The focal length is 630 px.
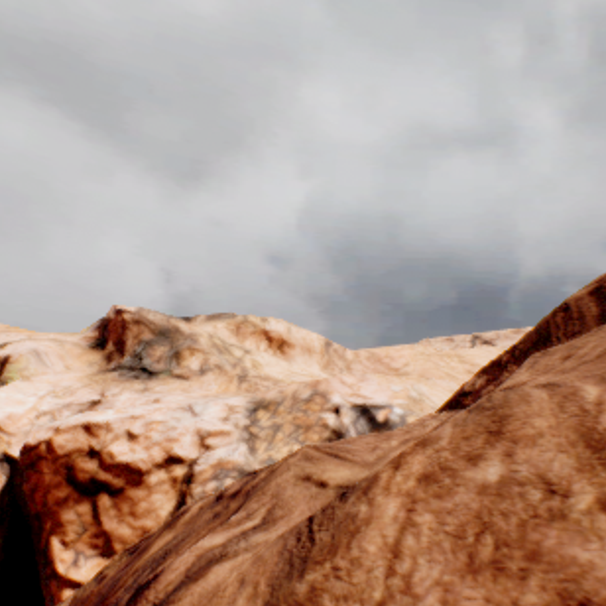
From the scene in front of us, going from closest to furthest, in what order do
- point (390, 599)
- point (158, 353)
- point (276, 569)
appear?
point (390, 599) < point (276, 569) < point (158, 353)

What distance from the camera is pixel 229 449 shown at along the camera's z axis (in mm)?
24699

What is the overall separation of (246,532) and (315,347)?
121ft

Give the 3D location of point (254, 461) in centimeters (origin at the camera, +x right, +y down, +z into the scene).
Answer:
(-199, 638, 2468)

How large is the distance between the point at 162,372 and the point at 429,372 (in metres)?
18.0

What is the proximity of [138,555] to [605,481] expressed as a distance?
277 inches

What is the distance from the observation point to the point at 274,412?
1052 inches

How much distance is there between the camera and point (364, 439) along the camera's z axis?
9.48 m

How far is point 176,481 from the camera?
77.5 ft

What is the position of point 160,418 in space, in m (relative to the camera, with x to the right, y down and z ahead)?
(-5.86, 4.77, 25.02)

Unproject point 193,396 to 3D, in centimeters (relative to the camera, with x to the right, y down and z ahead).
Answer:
(-563, 486, 3142)

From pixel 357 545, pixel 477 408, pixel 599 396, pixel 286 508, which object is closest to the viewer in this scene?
pixel 357 545

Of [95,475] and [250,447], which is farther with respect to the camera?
[250,447]

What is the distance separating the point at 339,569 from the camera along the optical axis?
4.51 metres

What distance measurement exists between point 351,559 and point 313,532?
768mm

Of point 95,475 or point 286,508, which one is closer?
point 286,508

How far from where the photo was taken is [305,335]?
43.0 m

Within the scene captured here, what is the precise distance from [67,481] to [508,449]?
73.0 feet

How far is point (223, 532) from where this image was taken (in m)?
6.56

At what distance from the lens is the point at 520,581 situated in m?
4.02

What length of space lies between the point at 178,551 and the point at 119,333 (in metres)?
32.8

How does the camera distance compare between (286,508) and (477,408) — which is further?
(286,508)

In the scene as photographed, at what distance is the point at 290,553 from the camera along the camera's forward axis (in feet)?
16.7
